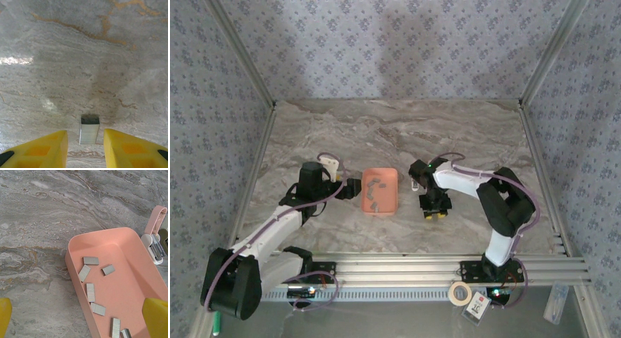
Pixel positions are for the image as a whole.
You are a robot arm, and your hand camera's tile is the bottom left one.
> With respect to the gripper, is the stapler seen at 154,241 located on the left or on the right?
right
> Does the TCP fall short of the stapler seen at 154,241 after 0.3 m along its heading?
no
